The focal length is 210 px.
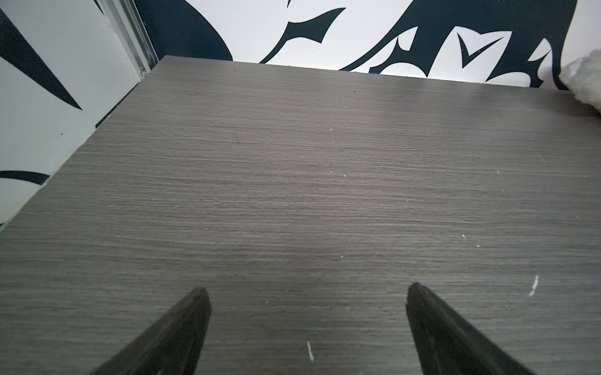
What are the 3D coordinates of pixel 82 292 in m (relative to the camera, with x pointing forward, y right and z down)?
(0.145, -0.155, 0.073)

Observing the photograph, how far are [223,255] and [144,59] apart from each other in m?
0.39

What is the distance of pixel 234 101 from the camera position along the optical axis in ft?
1.01

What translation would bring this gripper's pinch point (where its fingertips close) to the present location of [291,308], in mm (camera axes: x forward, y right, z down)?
(53, -11, 34)

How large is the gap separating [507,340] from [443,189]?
0.13 metres

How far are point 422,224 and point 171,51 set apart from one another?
1.516ft

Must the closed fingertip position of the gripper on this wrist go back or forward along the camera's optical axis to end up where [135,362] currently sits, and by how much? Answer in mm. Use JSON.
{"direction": "back", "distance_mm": 37}

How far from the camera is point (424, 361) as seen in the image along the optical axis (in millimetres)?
79

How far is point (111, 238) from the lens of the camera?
6.68 inches

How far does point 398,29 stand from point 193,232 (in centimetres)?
41.9

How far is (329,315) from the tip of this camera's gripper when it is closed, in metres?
0.07

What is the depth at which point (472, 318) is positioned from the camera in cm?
15.3

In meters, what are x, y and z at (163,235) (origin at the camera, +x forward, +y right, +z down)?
(0.173, -0.118, 0.042)

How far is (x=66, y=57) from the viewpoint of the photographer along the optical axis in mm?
279

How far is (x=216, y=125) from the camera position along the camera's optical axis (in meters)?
0.27

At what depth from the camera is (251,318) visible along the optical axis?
14.3 cm

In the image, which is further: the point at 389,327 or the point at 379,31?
the point at 379,31

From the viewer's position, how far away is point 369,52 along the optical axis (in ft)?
1.25

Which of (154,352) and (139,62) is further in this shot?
(139,62)

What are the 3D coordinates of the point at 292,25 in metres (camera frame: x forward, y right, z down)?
(0.350, -0.023, -0.243)

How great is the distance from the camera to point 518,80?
0.42 meters

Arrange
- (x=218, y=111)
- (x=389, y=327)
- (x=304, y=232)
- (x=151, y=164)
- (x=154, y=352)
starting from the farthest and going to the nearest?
(x=218, y=111), (x=151, y=164), (x=304, y=232), (x=389, y=327), (x=154, y=352)

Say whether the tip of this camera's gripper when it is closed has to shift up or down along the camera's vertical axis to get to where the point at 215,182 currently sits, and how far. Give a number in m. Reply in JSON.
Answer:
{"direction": "up", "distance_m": 0.049}

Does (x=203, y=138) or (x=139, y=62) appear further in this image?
(x=139, y=62)

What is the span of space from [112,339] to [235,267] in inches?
3.11

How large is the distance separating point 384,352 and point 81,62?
0.48 metres

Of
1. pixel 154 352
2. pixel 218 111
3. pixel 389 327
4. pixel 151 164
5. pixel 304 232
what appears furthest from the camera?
pixel 218 111
